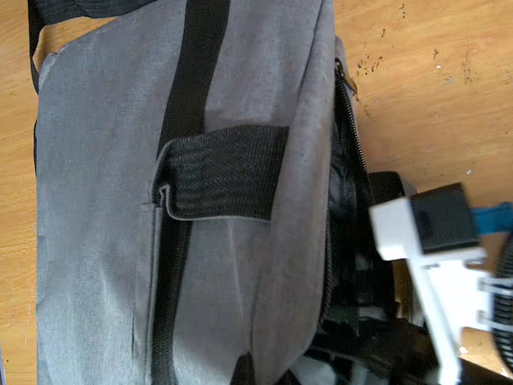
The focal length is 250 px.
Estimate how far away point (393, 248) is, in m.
0.13
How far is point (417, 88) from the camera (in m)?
0.23
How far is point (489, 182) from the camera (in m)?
0.22
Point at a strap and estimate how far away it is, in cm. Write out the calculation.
Position in the image: (217, 172)
Edges: (220, 130), (220, 216)
Size in pixels = 216 - 130 = 86 px
True size ≈ 3.6 cm
Distance = focal length · true size / size in pixels = 250 · 3.6 / 86 = 10.5 cm
